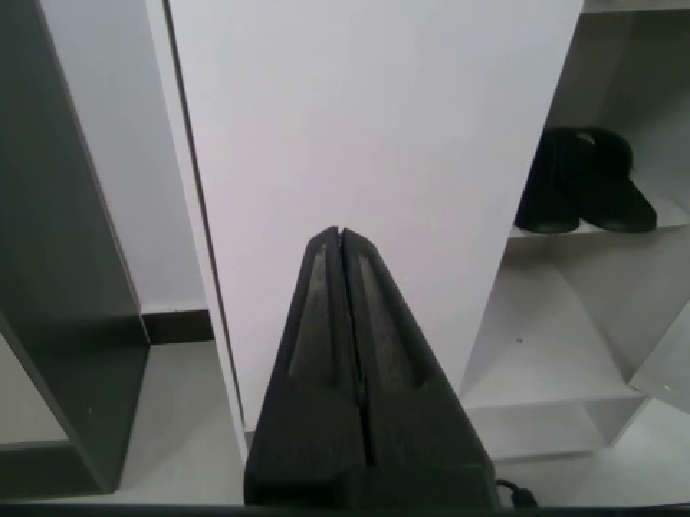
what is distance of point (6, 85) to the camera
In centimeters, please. approx. 37.8 cm
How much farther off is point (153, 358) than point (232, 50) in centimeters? approx. 45.3 cm
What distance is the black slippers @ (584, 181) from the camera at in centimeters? approx. 50.8 cm
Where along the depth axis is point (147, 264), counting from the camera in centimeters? approx. 65.2 cm
